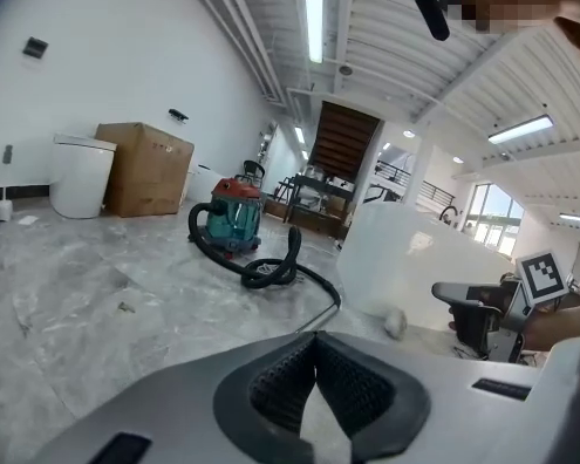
The teal vacuum canister at (230, 215) appears at a camera distance of 3 feet.
As the crow flies, point (248, 259) to the teal vacuum canister at (230, 215) is 1 foot.
From the camera's viewpoint, the farther of point (381, 225) and point (248, 259) is point (248, 259).
Along the camera's viewing axis, point (395, 154) is 13 feet out.
From the viewpoint of this photo, point (225, 297) is 2 feet away.
Along the camera's viewing axis, point (265, 130) is 15 feet out.
The estimated depth of point (202, 177) from the camera is 8 feet.
The camera sees point (441, 122) at a depth of 8 feet.
